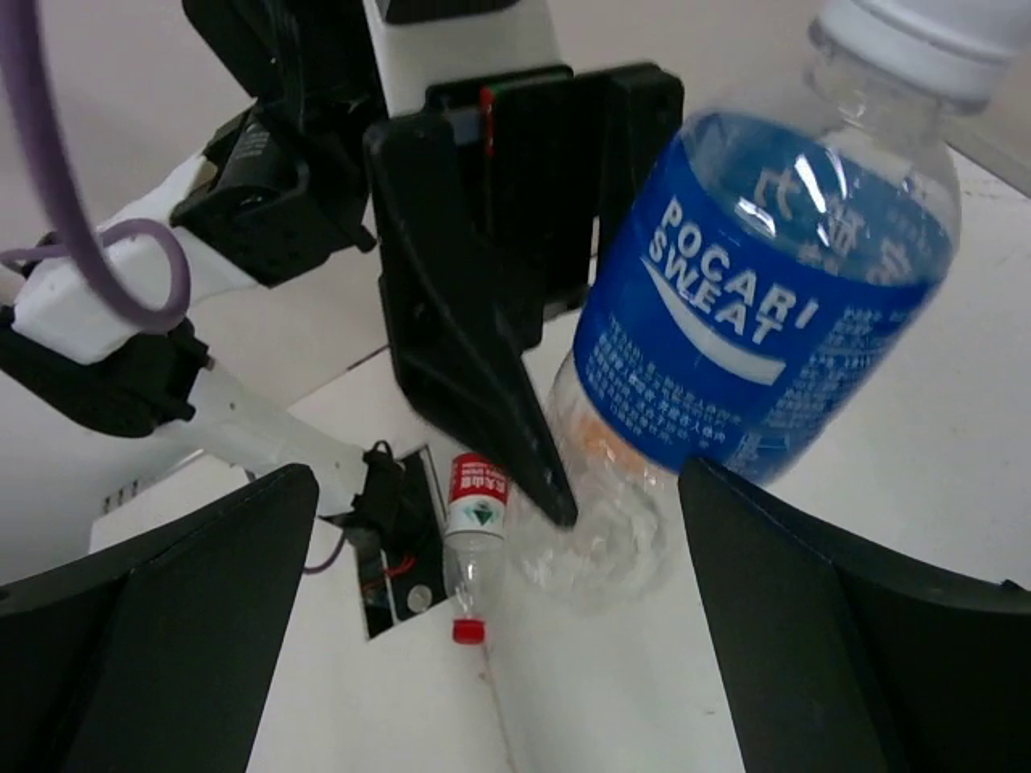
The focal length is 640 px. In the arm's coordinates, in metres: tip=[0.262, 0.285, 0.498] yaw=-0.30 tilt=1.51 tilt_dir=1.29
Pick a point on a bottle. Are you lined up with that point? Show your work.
Bottle: pixel (790, 234)
Going straight down, the gripper lands at: (745, 740)
Offset right in the picture ≈ 0.073 m
Offset up in the picture ≈ 0.019 m
Picture right, in the arm's axes = (cos(yaw), sin(yaw)) = (cos(-0.30), sin(-0.30)) = (0.955, -0.296)
Picture up, in the arm's axes = (-sin(yaw), cos(yaw)) = (0.296, 0.955)
Move = offset right × picture right + offset up × picture up = 0.073 × (0.955, -0.296) + 0.019 × (0.296, 0.955) = (0.075, -0.003) m
New position = tip + move = (0.262, 0.285) + (0.075, -0.003) = (0.337, 0.282) m
Distance to move = √(0.075² + (-0.003)²) = 0.075 m
Lined up (within 0.02 m)? 0.075 ≥ 0.02, so no
